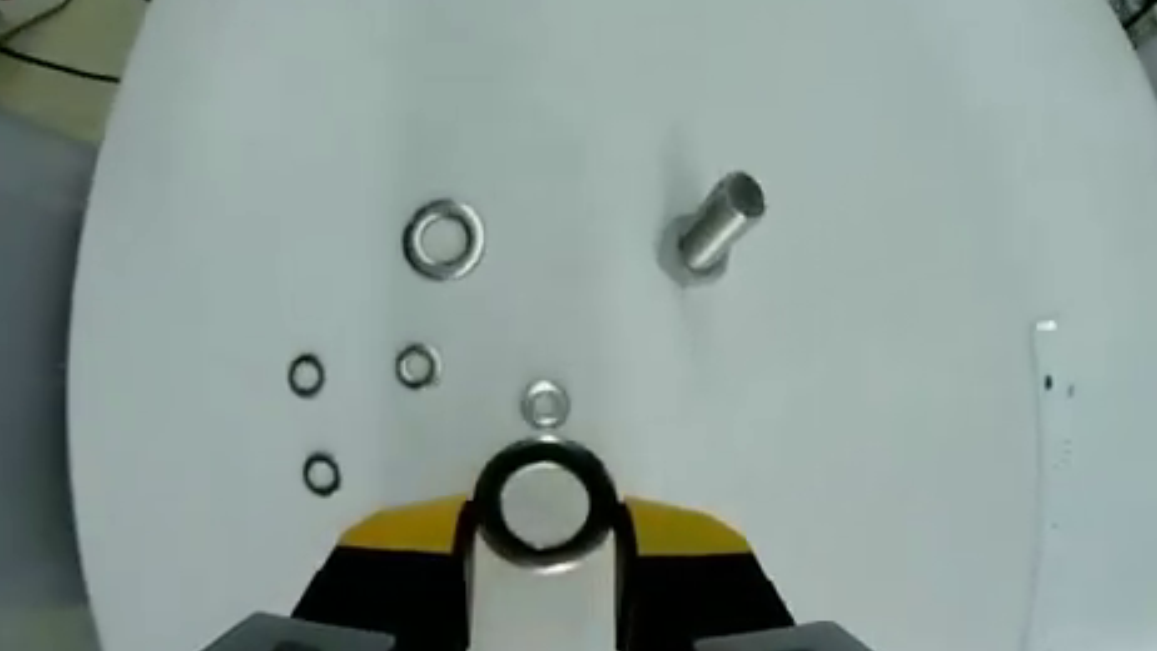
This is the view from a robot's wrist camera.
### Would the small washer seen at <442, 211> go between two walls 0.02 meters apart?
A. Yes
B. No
B. No

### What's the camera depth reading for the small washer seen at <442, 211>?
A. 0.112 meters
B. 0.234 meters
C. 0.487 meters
B. 0.234 meters

